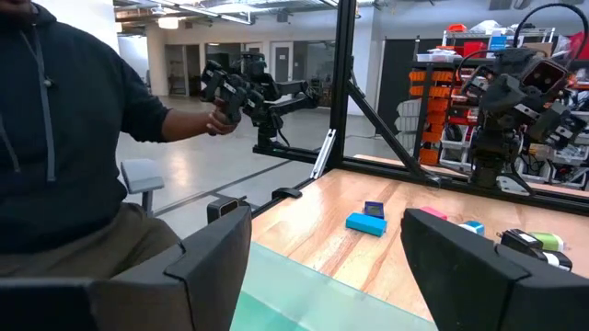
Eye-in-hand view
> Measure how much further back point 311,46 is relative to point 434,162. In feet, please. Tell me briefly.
The additional distance from the camera to point 311,46, beyond point 434,162, is 8.7 feet.
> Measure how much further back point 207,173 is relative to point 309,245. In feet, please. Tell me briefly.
The additional distance from the camera to point 207,173, beyond point 309,245, is 8.9 feet.
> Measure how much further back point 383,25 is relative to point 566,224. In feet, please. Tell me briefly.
The additional distance from the camera to point 383,25, beyond point 566,224, is 13.8 feet.
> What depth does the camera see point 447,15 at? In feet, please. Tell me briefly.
From the viewpoint of this photo, point 447,15 is 14.1 feet away.
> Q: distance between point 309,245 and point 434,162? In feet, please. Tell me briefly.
distance from point 309,245 to point 434,162 is roughly 7.8 feet
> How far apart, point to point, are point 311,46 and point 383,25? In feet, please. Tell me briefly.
A straight line from point 311,46 to point 383,25 would be 4.0 feet long.
